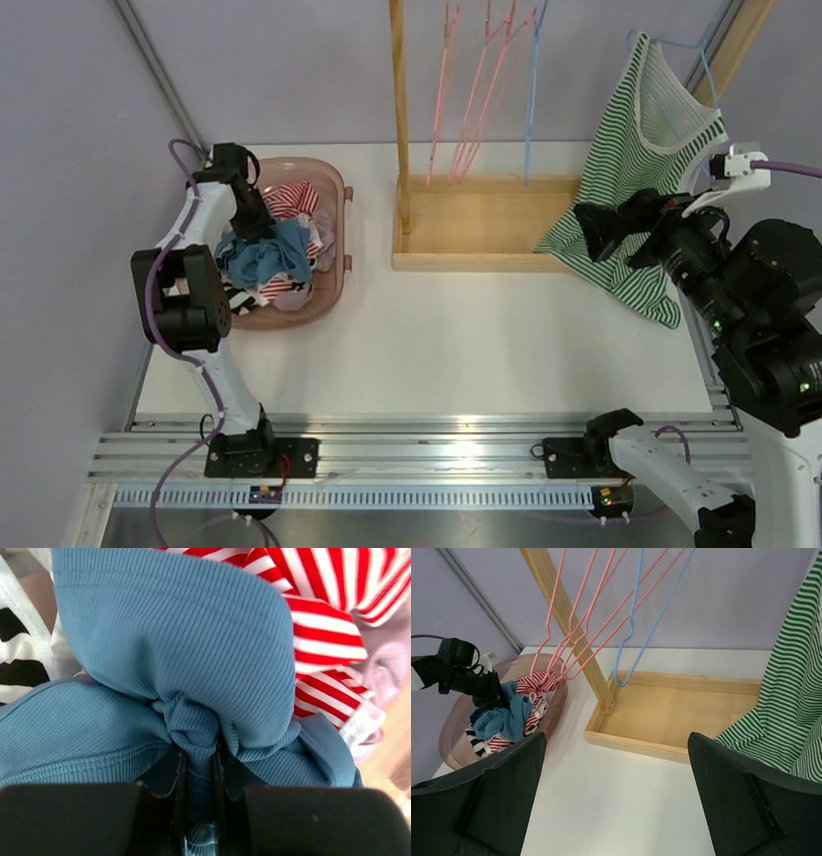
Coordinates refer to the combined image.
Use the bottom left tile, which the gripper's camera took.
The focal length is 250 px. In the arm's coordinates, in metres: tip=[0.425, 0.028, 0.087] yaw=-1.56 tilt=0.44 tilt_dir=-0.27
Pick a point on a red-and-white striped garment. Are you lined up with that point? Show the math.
Red-and-white striped garment: pixel (334, 612)
Where the gripper would land: (203, 736)
Gap right in the picture ≈ 0.059 m
Gap up in the picture ≈ 0.071 m
Picture right, in the arm's axes = (cos(yaw), sin(yaw)) = (cos(-1.56), sin(-1.56)) = (0.011, -1.000)
Picture up, in the arm's axes = (-sin(yaw), cos(yaw)) = (1.000, 0.011)
Move = gap right × picture right + gap up × picture up = 0.059 × (0.011, -1.000) + 0.071 × (1.000, 0.011) = (0.072, -0.058) m
New position = tip + move = (0.425, 0.028) + (0.072, -0.058) = (0.497, -0.030) m
Distance to move = √(0.072² + (-0.058)²) = 0.092 m
Lined up (within 0.02 m)? 0.092 ≥ 0.02, so no
